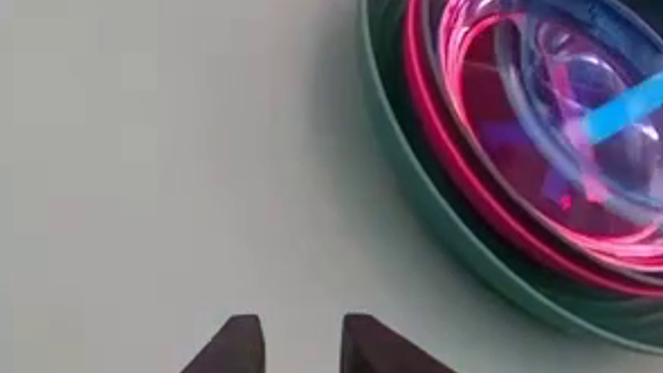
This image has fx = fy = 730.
The camera depth at the spot at pixel (464, 187) is 0.31m.
Weighing the spot at pixel (138, 239) against the spot at pixel (291, 32) for camera distance, the nearer is the spot at pixel (138, 239).
The spot at pixel (596, 329) sits 0.30m from the camera.
